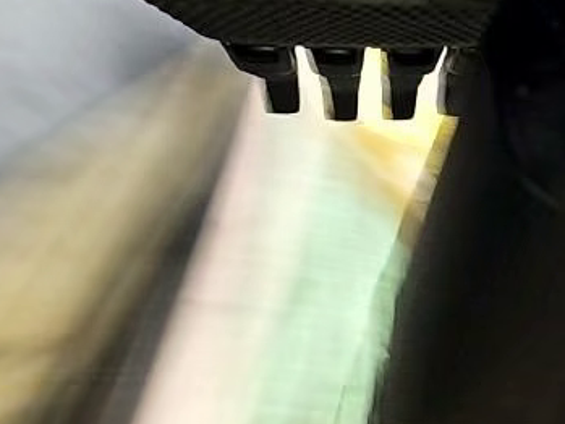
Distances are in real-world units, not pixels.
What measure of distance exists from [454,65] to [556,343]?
85mm

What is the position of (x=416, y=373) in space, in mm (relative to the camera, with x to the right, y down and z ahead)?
(21, 25, 77)

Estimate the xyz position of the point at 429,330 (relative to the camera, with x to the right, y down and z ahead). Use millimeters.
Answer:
(22, 18, 71)

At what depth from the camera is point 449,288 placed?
6.5cm

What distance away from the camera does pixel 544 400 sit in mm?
67

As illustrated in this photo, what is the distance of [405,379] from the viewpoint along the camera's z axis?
0.081m

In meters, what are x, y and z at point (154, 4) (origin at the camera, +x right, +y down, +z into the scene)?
(-0.019, -0.031, 0.076)

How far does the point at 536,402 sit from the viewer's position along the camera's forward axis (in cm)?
6.7

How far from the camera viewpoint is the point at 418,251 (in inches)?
2.80

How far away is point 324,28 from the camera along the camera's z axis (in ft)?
0.260

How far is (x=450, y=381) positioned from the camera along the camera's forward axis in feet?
0.236

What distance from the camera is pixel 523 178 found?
5.1 centimetres

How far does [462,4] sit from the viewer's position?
59 mm
